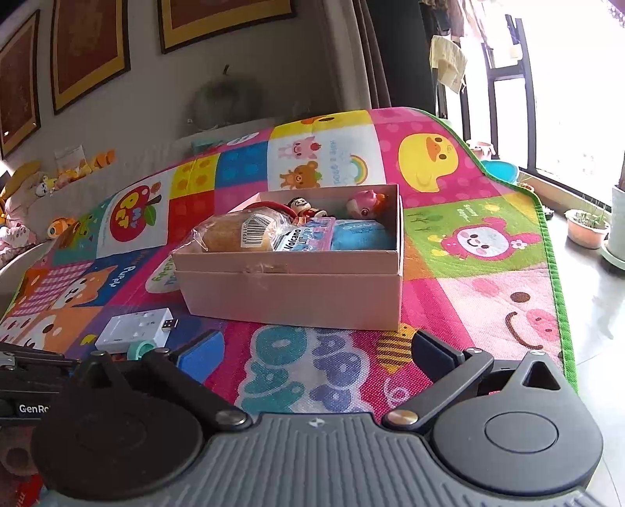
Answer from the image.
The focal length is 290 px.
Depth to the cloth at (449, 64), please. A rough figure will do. 108 centimeters.
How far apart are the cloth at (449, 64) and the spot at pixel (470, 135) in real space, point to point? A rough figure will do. 226 centimeters.
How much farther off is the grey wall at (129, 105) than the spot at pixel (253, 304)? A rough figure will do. 92 centimeters.
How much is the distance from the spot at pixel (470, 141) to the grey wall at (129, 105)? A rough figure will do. 316 centimeters.
